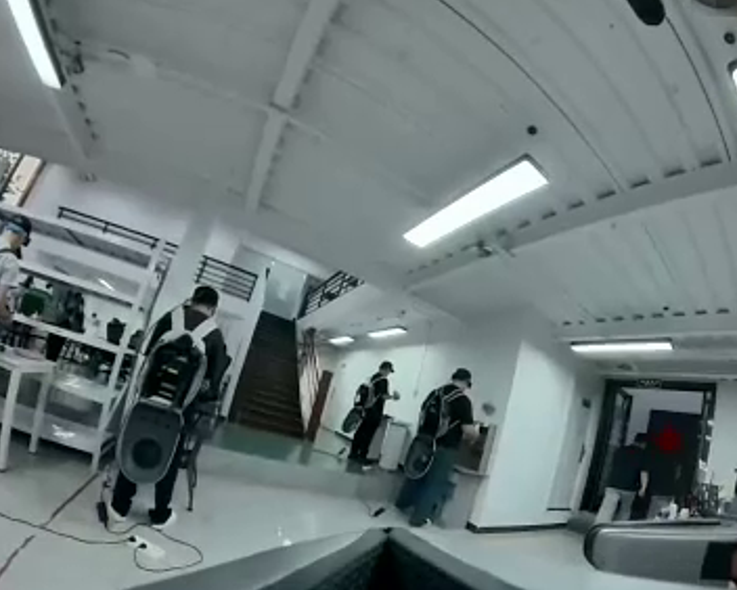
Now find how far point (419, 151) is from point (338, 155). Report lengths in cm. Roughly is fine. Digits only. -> 66
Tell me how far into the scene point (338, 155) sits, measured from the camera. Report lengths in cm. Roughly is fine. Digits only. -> 253
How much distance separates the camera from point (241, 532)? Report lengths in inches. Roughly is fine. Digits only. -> 68
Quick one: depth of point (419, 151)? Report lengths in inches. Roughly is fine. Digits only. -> 89
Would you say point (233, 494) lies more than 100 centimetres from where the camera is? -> Yes
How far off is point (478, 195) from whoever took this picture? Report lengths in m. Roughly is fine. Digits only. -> 1.84
